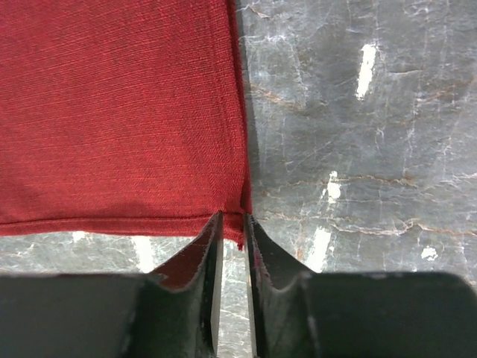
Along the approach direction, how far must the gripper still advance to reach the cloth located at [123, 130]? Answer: 4.2 centimeters.
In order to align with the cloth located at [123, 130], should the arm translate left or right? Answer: Left.
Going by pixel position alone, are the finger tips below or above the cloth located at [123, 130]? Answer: Below.
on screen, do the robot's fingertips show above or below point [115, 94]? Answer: Below.
